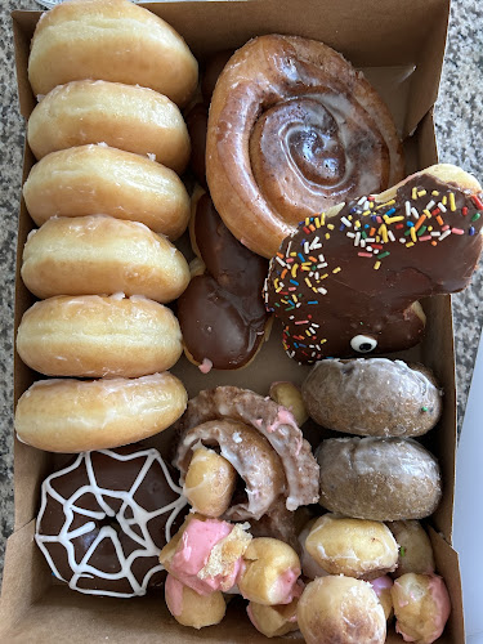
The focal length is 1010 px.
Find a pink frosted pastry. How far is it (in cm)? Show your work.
Position in the image: (206, 554)
Edges: (165, 567), (250, 539)
Size in the image = √((250 - 165)² + (567 - 539)²) = 89 px
Real size ≈ 4.7 cm
Depth = focal length · real size / size in the image = 1010 · 4.7 / 89 = 53.3 cm
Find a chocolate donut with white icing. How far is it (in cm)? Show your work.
Position in the image: (110, 520)
Edges: (72, 589), (151, 448)
Size in the image = √((151 - 72)² + (589 - 448)²) = 162 px
Real size ≈ 9.1 cm
Depth = focal length · real size / size in the image = 1010 · 9.1 / 162 = 56.7 cm
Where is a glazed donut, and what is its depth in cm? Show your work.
Position in the image: (294, 138)
Edges: (240, 238), (340, 56)
Size in the image = √((340 - 240)² + (238 - 56)²) = 208 px
Real size ≈ 11.8 cm
Depth = focal length · real size / size in the image = 1010 · 11.8 / 208 = 57.3 cm
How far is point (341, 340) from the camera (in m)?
0.560
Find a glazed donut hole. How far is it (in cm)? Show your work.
Position in the image: (352, 546)
Edges: (307, 537), (397, 557)
Size in the image = √((397 - 307)² + (557 - 537)²) = 92 px
Real size ≈ 4.9 cm
Depth = focal length · real size / size in the image = 1010 · 4.9 / 92 = 53.8 cm
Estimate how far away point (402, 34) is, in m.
0.587
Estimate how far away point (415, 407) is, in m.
0.531
